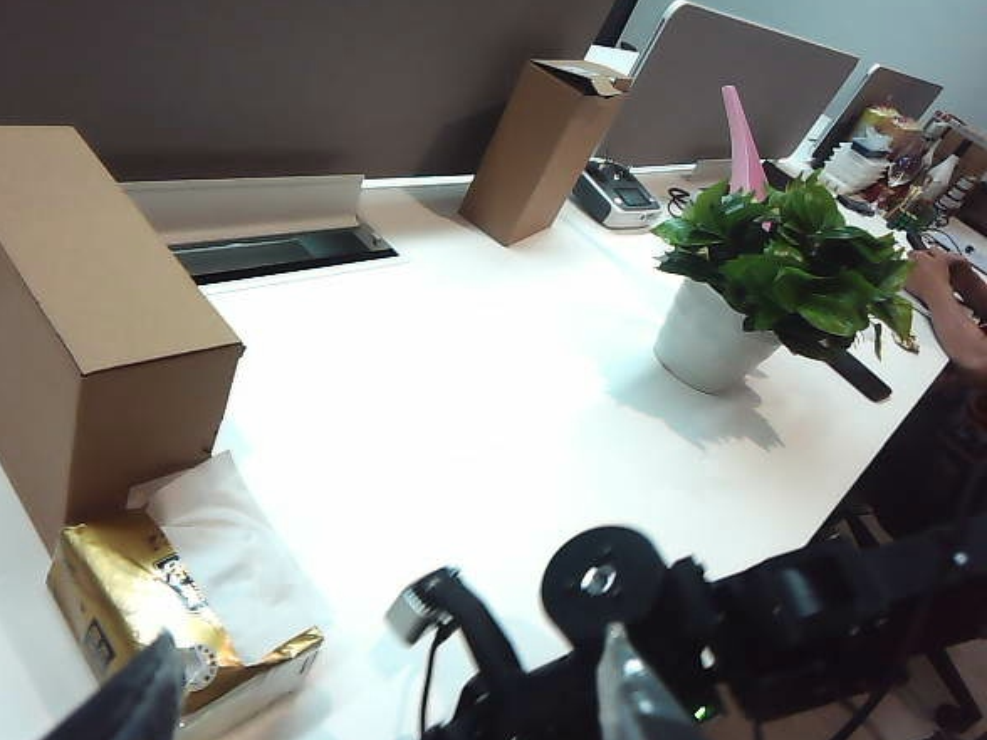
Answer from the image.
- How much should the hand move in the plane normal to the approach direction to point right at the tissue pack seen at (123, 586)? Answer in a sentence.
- Move the gripper 7.1 inches to the left and 9.3 inches down.
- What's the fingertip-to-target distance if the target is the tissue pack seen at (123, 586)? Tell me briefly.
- I estimate 15.1 inches.
